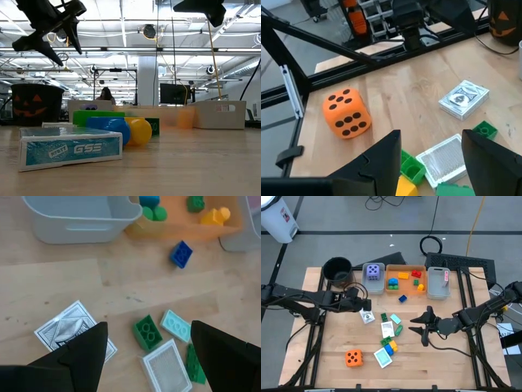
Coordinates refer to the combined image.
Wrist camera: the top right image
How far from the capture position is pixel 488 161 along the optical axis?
2.81 inches

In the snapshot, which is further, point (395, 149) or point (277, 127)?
point (277, 127)

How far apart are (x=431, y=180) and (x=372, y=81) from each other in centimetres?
35.7

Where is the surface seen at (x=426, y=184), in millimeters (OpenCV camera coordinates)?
(58, 141, 313)

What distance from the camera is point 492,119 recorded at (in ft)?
1.195

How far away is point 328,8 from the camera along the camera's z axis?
2474mm

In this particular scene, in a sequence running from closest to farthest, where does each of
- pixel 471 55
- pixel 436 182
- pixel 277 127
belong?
pixel 436 182, pixel 471 55, pixel 277 127

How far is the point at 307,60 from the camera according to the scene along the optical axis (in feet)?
9.173

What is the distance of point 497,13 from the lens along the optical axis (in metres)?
0.474

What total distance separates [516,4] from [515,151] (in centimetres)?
33.5

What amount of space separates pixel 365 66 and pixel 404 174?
402 mm

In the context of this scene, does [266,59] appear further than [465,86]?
Yes

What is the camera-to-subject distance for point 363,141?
42.5 cm

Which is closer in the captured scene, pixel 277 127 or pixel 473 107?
pixel 473 107

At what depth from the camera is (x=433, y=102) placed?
449 mm

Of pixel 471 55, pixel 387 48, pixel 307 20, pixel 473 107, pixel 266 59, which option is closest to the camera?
pixel 473 107

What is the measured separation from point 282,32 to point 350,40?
7.606 ft

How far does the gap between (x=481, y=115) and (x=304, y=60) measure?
9.318 feet

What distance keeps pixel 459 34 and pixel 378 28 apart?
1690mm

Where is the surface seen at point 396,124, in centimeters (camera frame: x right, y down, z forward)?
(1.2, 5.7, 43.4)

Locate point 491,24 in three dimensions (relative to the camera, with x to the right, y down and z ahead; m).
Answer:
(0.275, -0.201, 0.517)

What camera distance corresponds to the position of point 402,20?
0.546m

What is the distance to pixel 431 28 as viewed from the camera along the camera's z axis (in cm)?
71.5
